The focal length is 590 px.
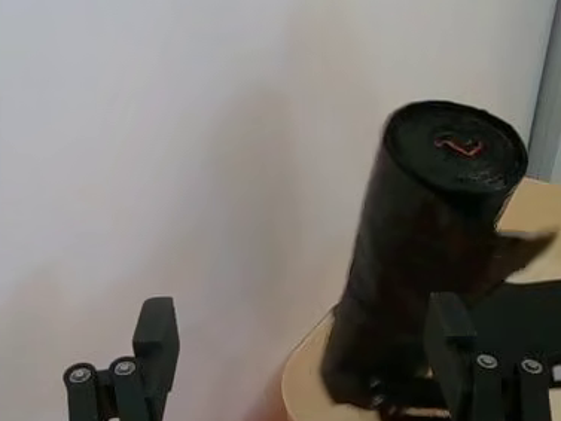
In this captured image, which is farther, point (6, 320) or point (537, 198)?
point (537, 198)

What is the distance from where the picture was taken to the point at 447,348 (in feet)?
0.506

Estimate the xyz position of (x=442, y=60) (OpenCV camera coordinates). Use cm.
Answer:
(12.2, -11.2, 44.7)

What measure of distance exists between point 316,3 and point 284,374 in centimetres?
20.7

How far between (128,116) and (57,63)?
1.33 inches

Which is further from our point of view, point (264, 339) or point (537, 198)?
point (537, 198)

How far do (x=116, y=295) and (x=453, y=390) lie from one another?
133 millimetres

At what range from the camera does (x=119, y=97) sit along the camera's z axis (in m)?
0.204

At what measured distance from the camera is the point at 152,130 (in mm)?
220

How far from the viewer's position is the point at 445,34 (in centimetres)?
43.9

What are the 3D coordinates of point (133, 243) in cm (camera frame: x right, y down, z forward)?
(-5.7, 1.3, 22.5)

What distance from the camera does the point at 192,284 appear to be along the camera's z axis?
0.263 metres

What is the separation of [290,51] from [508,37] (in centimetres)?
36.5

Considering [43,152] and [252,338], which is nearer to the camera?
[43,152]

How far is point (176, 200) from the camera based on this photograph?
240 mm

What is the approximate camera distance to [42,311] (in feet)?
0.647

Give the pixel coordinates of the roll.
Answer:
(420, 241)

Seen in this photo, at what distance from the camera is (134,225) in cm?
22.4
